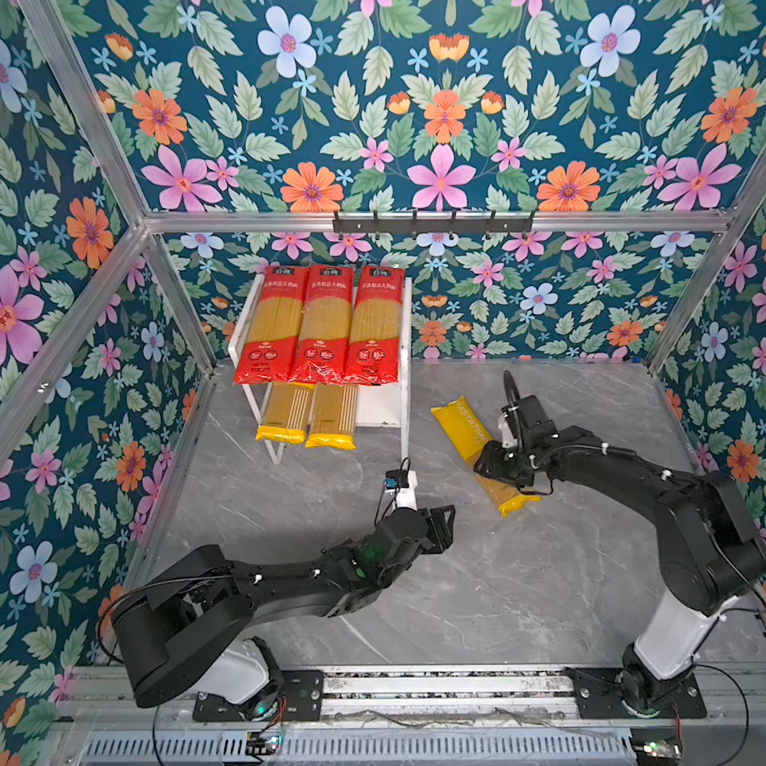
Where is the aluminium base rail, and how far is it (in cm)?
(103, 716), 74.6 cm
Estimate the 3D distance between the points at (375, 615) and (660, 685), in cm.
45.4
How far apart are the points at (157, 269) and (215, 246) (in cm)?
14.1
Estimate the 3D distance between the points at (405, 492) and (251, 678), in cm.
33.6
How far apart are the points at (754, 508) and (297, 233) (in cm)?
109.3
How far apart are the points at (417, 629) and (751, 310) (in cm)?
89.2
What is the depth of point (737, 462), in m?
0.979
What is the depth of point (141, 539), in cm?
98.4
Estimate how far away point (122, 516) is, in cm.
92.7
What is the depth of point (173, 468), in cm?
109.0
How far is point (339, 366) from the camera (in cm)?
73.9
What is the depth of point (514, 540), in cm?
93.2
